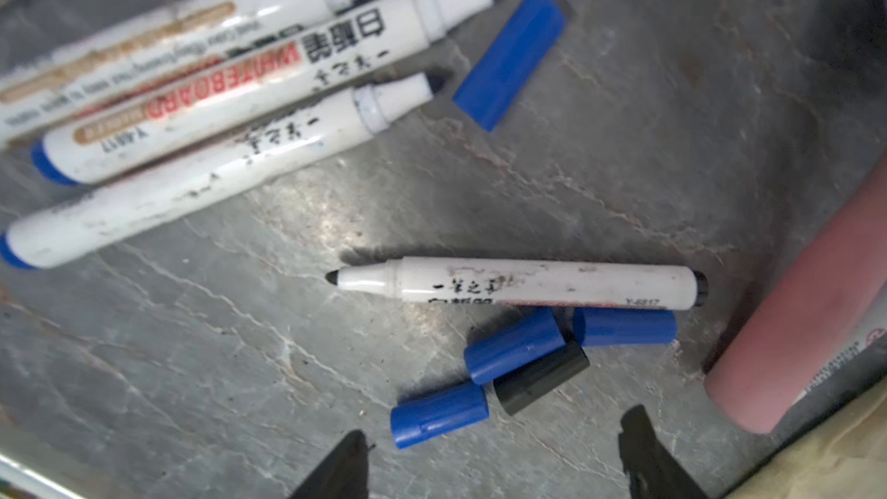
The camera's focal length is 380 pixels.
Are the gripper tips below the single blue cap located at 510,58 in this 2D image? yes
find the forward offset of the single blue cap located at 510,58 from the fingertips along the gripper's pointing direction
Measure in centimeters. 4.8 cm
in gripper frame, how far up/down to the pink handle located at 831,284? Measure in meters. up 0.020 m
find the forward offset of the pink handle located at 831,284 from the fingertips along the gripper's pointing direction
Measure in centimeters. 3.7 cm
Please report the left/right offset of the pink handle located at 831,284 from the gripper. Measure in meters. right 0.106 m
